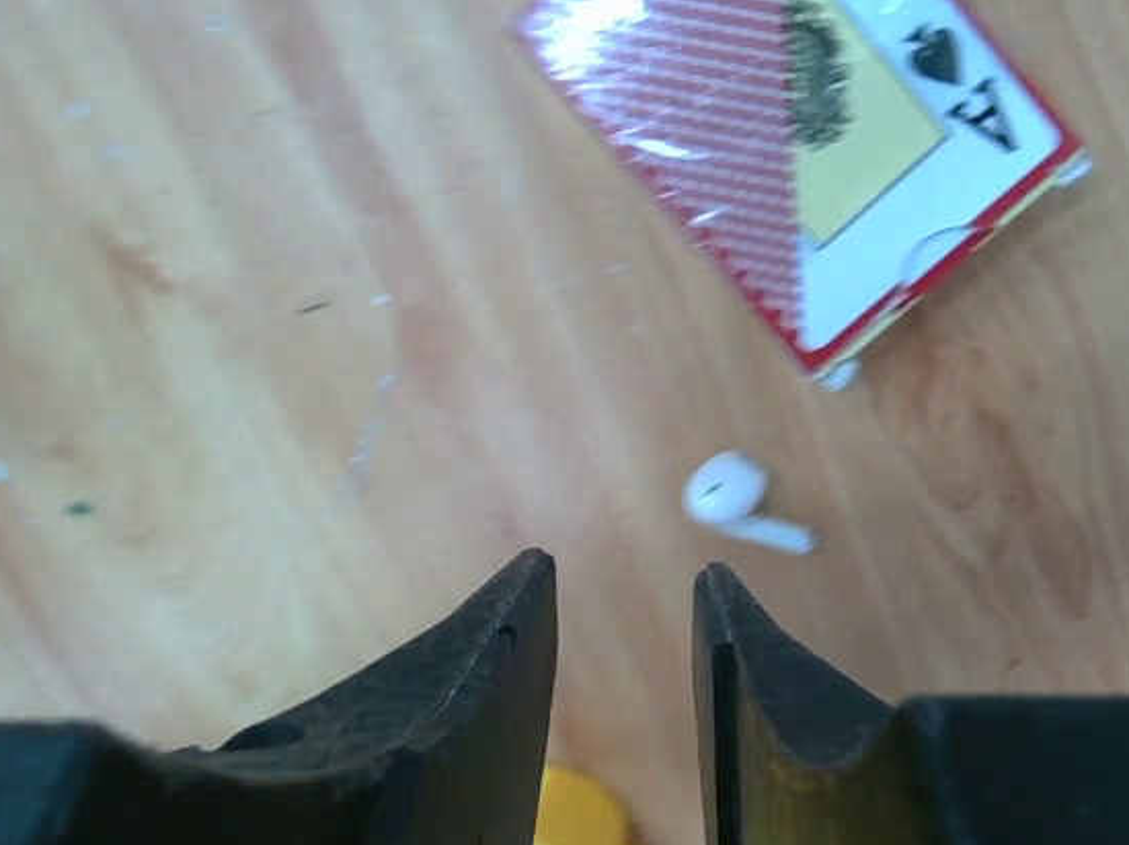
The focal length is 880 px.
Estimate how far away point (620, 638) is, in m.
0.219
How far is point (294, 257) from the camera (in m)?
0.204
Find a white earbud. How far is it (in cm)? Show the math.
Position in the image: (727, 485)
Opposite edges: (701, 468), (784, 550)
Size in pixels = sqrt((784 - 701)**2 + (550 - 468)**2) = 117 px
True size ~ 2.8 cm
Distance from the camera = focal length * true size / size in pixels = 880 * 2.8 / 117 = 21.1 cm
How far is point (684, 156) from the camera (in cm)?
16.8
